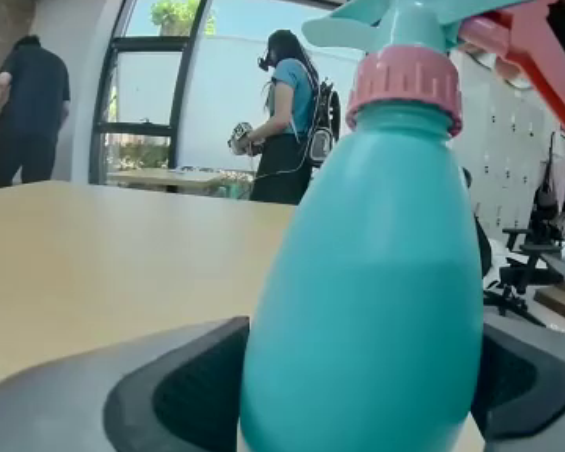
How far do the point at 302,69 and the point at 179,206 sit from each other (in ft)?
2.884

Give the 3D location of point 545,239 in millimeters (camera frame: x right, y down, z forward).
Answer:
(3240, 272, 1845)

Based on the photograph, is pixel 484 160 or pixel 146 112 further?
pixel 146 112

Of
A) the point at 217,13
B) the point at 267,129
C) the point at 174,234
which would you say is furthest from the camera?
the point at 217,13

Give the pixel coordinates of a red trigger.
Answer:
(551, 79)

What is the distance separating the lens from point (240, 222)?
0.499m

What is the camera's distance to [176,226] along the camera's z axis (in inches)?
17.07

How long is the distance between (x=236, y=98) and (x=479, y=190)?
7.728 ft

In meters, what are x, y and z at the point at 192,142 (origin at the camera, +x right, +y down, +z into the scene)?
(-0.875, -0.766, 2.200)

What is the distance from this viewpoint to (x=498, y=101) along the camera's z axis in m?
1.302

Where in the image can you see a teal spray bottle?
(360,336)

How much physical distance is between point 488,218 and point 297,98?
1927 mm

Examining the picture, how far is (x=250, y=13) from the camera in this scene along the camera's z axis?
1875 millimetres

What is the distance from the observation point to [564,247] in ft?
5.834

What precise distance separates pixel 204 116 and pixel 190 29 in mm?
880

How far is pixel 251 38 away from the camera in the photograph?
1945 millimetres

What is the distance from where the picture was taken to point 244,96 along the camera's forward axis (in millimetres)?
2090

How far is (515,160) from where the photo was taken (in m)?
1.434

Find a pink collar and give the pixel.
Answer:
(407,82)

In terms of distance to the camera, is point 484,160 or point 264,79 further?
point 264,79
